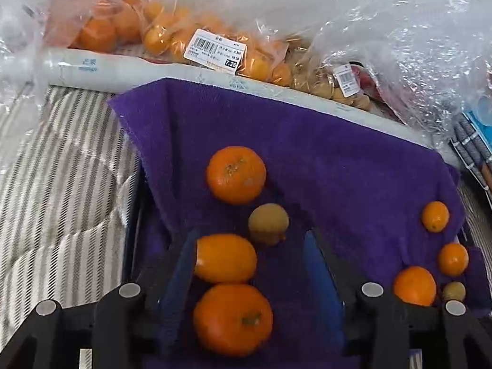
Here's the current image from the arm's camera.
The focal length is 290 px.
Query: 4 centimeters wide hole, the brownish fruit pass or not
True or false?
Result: True
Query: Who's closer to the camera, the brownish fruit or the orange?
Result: The orange
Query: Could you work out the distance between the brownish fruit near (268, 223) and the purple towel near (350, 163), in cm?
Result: 12.8 centimeters
